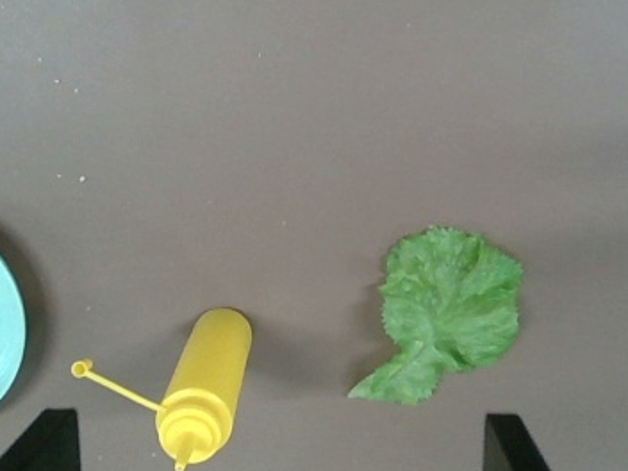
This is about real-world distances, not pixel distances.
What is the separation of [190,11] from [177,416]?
286 mm

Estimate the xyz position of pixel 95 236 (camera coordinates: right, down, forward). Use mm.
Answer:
(-173, 0, 554)

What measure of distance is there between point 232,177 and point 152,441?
0.239 metres

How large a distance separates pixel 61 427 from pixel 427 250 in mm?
425

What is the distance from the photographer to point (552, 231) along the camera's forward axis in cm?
54.2

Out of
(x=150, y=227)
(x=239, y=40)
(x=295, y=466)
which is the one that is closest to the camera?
(x=239, y=40)

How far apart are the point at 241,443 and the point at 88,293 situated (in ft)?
0.589

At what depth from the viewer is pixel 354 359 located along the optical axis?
0.576 metres

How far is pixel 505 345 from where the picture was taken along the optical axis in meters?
0.552

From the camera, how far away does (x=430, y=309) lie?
55.1 centimetres

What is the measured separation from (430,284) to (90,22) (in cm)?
32.9

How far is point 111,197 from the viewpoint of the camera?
545 millimetres

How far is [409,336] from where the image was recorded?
0.554m

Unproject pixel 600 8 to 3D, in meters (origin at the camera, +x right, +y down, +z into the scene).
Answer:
(0.213, -0.169, 0.494)

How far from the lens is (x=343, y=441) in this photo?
0.597m

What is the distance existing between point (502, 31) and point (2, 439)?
1.733ft

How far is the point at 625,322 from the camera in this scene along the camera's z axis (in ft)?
1.840

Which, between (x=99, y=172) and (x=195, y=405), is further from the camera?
(x=99, y=172)

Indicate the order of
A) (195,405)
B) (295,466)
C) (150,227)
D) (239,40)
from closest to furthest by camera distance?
(195,405), (239,40), (150,227), (295,466)

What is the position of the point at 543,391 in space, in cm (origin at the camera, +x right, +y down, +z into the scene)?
(19.1, 12.9, 57.9)

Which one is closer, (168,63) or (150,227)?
(168,63)

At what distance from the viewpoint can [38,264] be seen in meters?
0.562

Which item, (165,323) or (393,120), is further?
(165,323)
